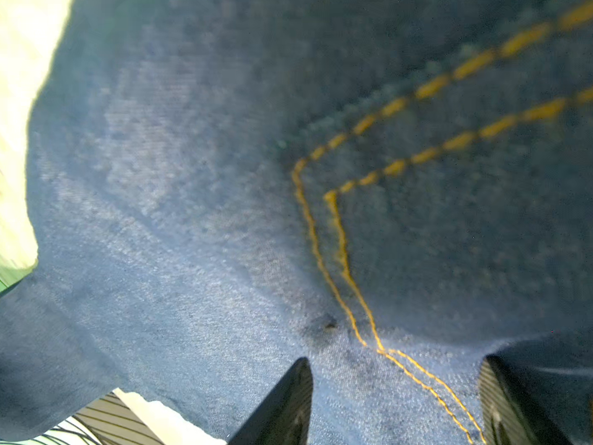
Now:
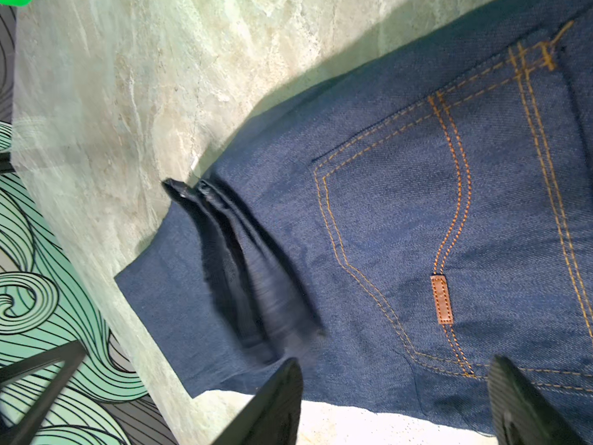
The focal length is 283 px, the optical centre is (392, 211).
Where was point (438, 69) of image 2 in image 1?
moved
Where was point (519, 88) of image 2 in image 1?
moved
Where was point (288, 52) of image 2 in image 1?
out of view
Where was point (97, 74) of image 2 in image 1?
out of view
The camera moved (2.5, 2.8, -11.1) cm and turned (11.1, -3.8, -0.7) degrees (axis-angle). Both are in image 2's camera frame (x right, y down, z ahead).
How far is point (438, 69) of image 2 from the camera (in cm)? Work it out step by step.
In image 1: it moved, so can't triangulate
Estimated depth ~ 11.6 cm
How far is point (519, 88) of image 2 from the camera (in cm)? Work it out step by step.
In image 1: it moved, so can't triangulate
Estimated depth ~ 10.4 cm
